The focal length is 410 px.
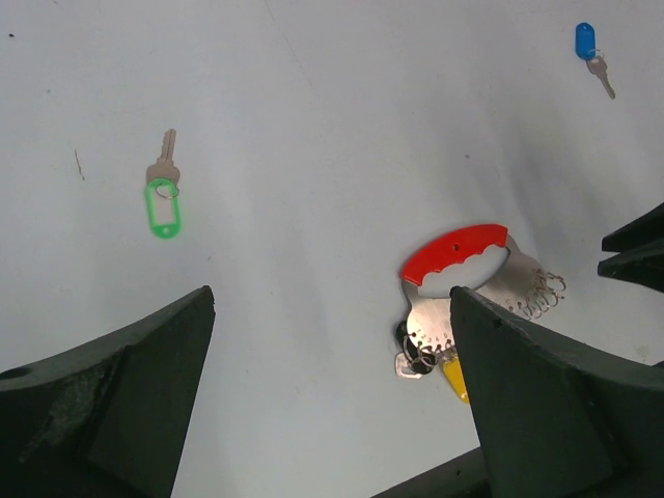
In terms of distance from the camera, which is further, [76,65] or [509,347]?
[76,65]

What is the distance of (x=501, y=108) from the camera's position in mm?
414

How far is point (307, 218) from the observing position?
1.142 feet

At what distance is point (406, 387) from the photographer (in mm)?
337

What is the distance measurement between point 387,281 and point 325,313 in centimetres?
6.1

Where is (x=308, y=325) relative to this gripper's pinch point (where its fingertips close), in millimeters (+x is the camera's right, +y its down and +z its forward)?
(-20, 42, 181)

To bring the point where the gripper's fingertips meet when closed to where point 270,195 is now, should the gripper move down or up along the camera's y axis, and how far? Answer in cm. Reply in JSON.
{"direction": "up", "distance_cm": 6.6}

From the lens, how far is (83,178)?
316mm

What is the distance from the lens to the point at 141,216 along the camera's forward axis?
31.9 cm

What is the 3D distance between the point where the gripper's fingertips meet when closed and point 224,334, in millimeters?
192

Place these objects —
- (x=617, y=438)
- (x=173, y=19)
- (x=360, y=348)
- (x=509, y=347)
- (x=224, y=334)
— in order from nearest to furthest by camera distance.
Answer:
(x=617, y=438), (x=509, y=347), (x=224, y=334), (x=360, y=348), (x=173, y=19)

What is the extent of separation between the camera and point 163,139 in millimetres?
335

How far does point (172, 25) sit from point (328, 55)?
5.58 inches

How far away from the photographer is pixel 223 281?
0.323 m

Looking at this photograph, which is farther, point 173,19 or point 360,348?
point 173,19

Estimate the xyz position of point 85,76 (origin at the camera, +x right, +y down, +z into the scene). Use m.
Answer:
(-0.207, -0.146, 0.332)

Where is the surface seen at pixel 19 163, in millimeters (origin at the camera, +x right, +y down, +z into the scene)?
(-243, -68, 308)

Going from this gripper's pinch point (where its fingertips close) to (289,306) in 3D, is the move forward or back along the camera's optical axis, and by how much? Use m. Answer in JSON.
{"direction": "forward", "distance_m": 0.181}

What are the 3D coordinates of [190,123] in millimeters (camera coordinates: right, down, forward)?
(-124, -109, 343)

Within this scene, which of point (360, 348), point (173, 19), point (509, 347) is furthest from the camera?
point (173, 19)

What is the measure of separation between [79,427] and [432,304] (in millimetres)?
310

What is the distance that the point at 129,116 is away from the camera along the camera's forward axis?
33.3 cm

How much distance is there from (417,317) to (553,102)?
11.17 inches

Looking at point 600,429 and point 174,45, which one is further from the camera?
point 174,45

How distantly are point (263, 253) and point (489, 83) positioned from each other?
0.962ft

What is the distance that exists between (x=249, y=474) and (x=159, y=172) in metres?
0.246

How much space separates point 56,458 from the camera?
0.067 meters
